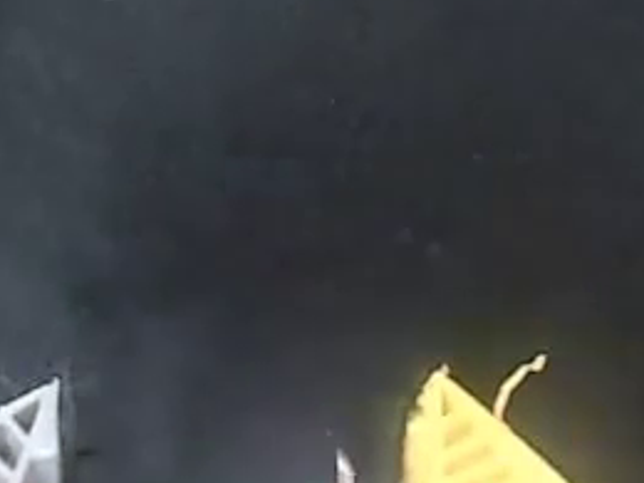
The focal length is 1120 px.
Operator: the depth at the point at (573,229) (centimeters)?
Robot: That's 13.6 centimeters.
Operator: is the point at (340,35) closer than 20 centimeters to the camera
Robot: yes
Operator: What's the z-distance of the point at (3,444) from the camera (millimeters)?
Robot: 114 millimeters from the camera.
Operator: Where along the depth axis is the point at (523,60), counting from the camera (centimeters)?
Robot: The camera is 12.8 centimeters from the point at (523,60).
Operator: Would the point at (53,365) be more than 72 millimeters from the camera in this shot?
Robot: yes
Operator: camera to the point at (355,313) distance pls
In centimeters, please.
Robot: The point at (355,313) sits about 13.7 centimeters away.
